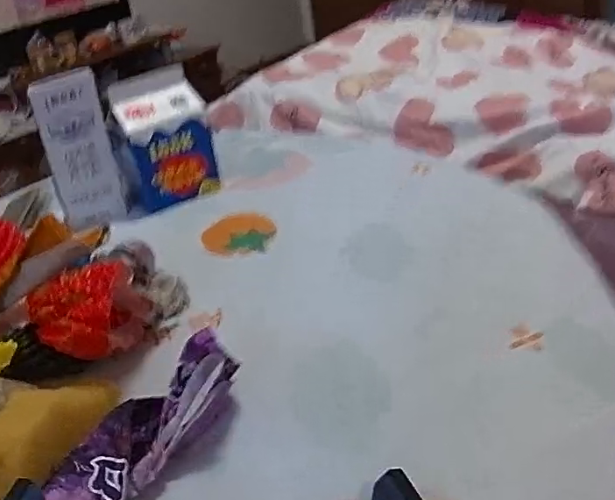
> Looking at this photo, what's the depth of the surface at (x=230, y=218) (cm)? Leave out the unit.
41.9
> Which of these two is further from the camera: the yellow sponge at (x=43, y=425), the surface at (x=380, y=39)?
surface at (x=380, y=39)
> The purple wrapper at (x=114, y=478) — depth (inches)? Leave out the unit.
7.2
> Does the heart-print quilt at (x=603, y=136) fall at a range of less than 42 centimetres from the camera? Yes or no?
No.
